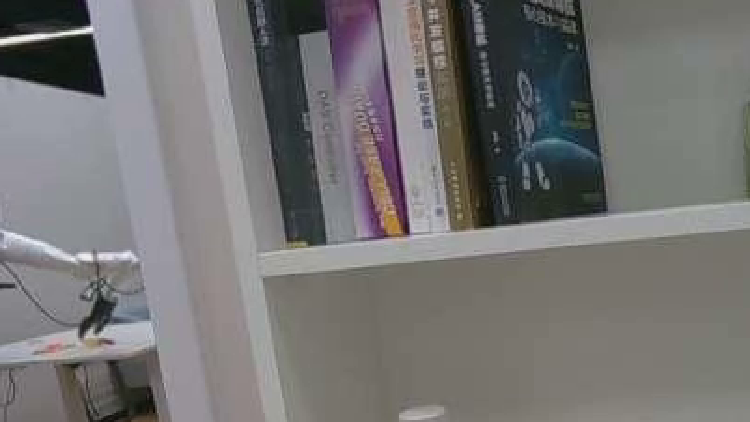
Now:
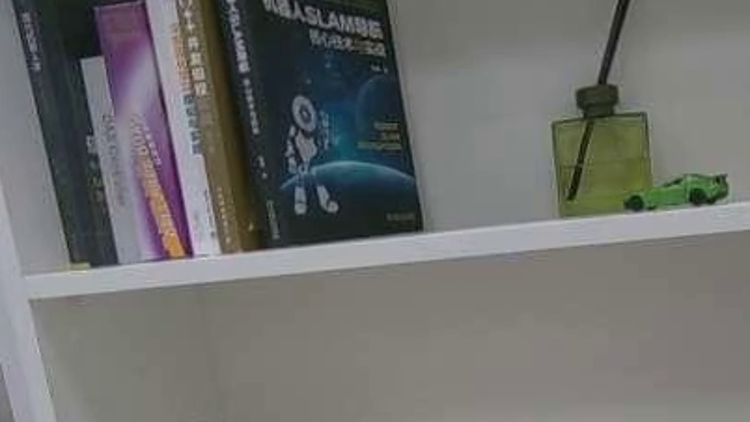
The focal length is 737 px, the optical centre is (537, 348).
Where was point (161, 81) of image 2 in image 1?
[386, 56]
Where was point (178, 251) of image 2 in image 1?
[395, 229]
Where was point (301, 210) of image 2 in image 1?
[527, 186]
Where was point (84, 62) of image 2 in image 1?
[303, 38]
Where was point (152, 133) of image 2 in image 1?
[375, 109]
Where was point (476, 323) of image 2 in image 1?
[653, 306]
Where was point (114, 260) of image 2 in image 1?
[324, 238]
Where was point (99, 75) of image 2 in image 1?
[320, 51]
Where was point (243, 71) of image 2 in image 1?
[480, 44]
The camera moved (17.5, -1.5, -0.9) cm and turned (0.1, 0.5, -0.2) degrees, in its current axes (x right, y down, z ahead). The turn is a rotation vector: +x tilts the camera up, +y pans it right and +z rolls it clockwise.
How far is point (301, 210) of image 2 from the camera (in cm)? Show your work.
Same point in image 1: (527, 186)
Lens distortion: small
Without the rotation = (527, 186) rotated by (-0.1, -0.5, 0.2) degrees = (521, 187)
Disparity in x = 521 - 301 = 220 px
Pixels from centre = 521 - 537 = -16 px
Depth = (focal length · move right - pixels from centre · move ahead) / disparity = (737 · 17.5 - (-16) · (-0.9)) / 220 = (12897.5 - 14.4) / 220 = 12883.1 / 220 = 58.6 cm
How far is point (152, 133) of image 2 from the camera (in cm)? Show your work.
Same point in image 1: (375, 109)
Lens distortion: small
Without the rotation = (375, 109) rotated by (-0.1, -0.5, 0.2) degrees = (369, 109)
Disparity in x = 369 - 152 = 217 px
Pixels from centre = 369 - 537 = -168 px
Depth = (focal length · move right - pixels from centre · move ahead) / disparity = (737 · 17.5 - (-168) · (-0.9)) / 217 = (12897.5 - 151.2) / 217 = 12746.3 / 217 = 58.7 cm
